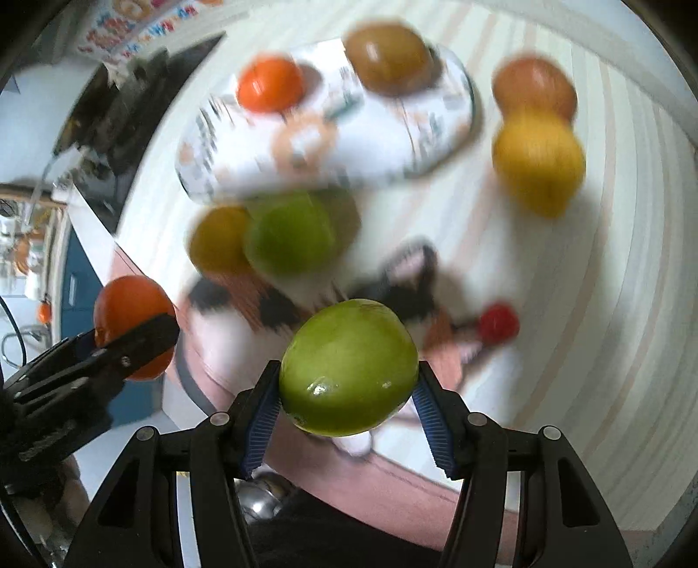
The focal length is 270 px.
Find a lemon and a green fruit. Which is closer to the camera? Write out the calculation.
Lemon: at (217, 251), depth ~ 16.8 cm
Green fruit: at (350, 363), depth ~ 8.9 cm
Depths: 8.9 < 16.8
Closer: green fruit
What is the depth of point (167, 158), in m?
0.263
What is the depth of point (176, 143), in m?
0.259
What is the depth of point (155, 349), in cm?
10.8
